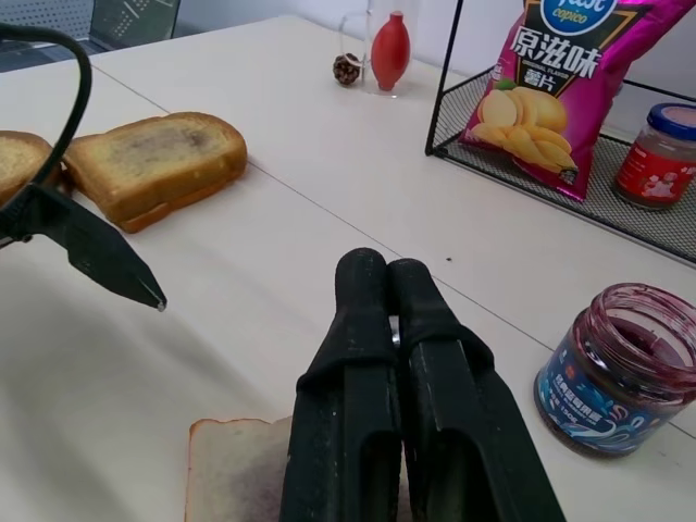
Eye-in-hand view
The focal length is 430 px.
lens-to-surface at (x=352, y=293) distance: 0.08 m
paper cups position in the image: Not in the image
depth of the surface at (x=447, y=169): 0.43 m
the surface at (x=436, y=299) to the jar at (x=624, y=365) straight line: 0.15 m
